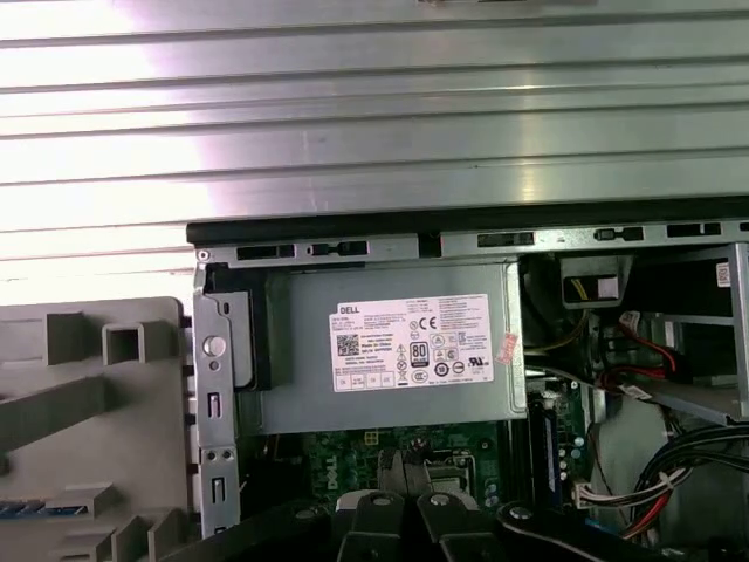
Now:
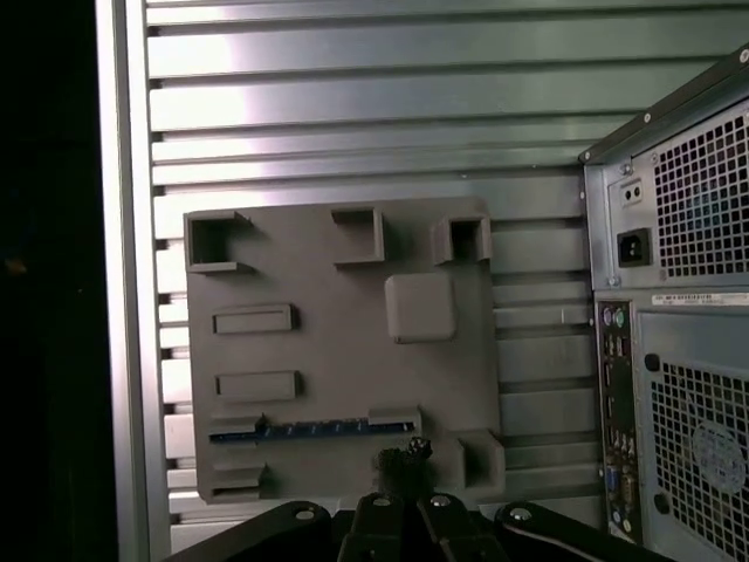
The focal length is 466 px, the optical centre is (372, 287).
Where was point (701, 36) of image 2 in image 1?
[387, 145]
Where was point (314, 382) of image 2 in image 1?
[18, 463]
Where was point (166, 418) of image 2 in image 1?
out of view
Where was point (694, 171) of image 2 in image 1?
hidden
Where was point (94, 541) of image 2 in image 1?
out of view
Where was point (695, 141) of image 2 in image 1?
hidden
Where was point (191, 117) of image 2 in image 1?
out of view
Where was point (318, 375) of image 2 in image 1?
[23, 457]
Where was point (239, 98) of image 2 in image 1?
out of view
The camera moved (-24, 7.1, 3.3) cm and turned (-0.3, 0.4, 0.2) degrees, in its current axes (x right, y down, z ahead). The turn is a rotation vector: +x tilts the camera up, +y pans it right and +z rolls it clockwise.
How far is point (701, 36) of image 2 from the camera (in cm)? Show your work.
Same point in image 1: (387, 145)
Lens distortion: small
With the camera's turn undone = (387, 145) rotated by (0.3, -0.4, -0.2) degrees = (383, 142)
Disparity in x = 383 − 701 = -318 px
Pixels from centre = 383 − 372 = 11 px
Depth = (focal length × move right − pixels from centre × move ahead) ÷ disparity = (466 × (-24) − 11 × 3.3) ÷ (-318) = (-11184 − 36.3) ÷ (-318) = -11220.3 ÷ (-318) = 35.3 cm
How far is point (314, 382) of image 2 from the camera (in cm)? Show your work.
Same point in image 1: (18, 463)
Lens distortion: small
With the camera's turn undone = (18, 463) rotated by (0.3, -0.4, -0.2) degrees = (14, 462)
Disparity in x = 14 − 314 = -300 px
Pixels from centre = 14 − 372 = -358 px
Depth = (focal length × move right − pixels from centre × move ahead) ÷ disparity = (466 × (-24) − (-358) × 3.3) ÷ (-300) = (-11184 − (-1181.4)) ÷ (-300) = -10002.6 ÷ (-300) = 33.3 cm
